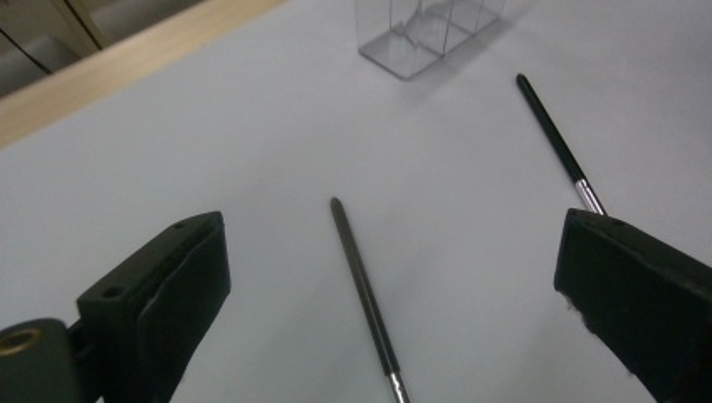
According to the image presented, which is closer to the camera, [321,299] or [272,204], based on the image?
[321,299]

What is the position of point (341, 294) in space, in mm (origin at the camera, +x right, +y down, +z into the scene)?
(-8, 49, 191)

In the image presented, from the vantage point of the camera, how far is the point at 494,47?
29.9 cm

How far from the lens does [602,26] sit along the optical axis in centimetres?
31.0

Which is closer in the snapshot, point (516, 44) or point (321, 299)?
point (321, 299)

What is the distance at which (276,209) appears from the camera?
221 millimetres

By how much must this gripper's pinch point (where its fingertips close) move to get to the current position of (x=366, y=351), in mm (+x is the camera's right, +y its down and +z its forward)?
(-5, 65, 62)

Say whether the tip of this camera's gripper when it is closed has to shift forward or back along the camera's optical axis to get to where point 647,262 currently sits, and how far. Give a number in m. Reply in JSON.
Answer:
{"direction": "back", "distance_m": 0.055}

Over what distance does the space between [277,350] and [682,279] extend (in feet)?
0.534

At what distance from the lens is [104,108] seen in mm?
276

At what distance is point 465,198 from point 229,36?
0.251 meters

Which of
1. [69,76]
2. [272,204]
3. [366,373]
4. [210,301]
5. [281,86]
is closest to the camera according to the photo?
[210,301]

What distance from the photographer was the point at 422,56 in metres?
0.273

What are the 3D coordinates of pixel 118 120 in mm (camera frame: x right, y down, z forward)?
(-176, -61, 268)

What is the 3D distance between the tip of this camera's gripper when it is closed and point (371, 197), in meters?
0.110

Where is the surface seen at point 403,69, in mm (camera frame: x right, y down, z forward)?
(36, -101, 277)

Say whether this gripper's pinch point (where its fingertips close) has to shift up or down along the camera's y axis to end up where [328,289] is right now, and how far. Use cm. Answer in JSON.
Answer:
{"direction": "down", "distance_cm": 3.9}

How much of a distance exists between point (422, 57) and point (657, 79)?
177 mm

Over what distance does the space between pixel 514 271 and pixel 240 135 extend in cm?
19.6

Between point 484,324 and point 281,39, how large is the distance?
27.5cm

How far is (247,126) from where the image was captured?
26.0 centimetres

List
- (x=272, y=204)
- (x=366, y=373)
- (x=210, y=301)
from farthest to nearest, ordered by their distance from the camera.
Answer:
(x=272, y=204) > (x=366, y=373) > (x=210, y=301)

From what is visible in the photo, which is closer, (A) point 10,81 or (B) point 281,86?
(B) point 281,86

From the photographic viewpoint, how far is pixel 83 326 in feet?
0.185

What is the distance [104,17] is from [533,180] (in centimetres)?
152.2

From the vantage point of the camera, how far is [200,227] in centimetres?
7.9

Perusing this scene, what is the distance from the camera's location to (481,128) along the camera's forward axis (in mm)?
251
